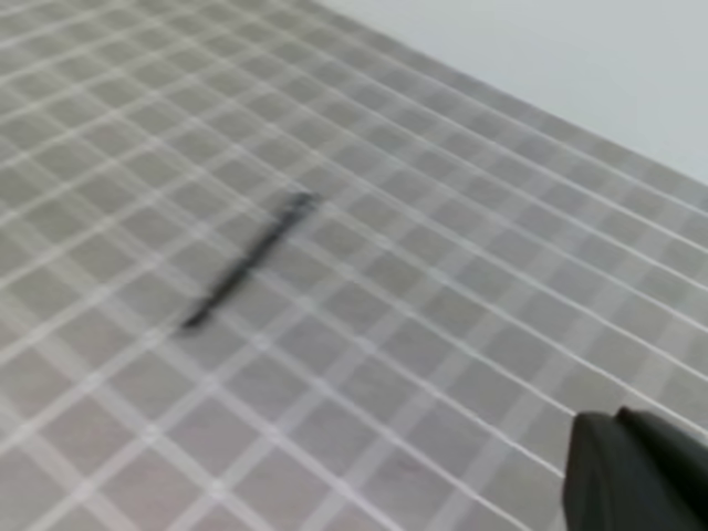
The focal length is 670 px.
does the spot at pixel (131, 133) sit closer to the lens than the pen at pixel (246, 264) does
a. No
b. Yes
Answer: a.
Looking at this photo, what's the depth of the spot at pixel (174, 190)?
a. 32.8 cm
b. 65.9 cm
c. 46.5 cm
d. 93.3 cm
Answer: c.
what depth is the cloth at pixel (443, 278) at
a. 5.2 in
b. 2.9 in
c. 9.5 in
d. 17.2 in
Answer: d.
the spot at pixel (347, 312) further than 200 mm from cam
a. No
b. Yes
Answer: b.
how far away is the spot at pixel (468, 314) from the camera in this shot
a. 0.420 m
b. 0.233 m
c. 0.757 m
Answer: a.
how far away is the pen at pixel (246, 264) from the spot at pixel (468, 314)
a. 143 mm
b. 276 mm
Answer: a.
